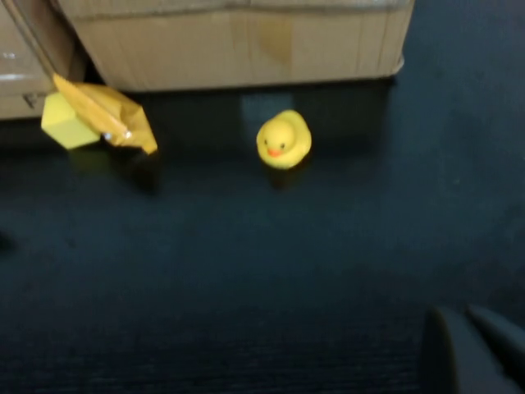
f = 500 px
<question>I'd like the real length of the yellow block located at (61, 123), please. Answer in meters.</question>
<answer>About 0.047 m</answer>
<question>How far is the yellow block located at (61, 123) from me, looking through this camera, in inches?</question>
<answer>About 17.3 in</answer>
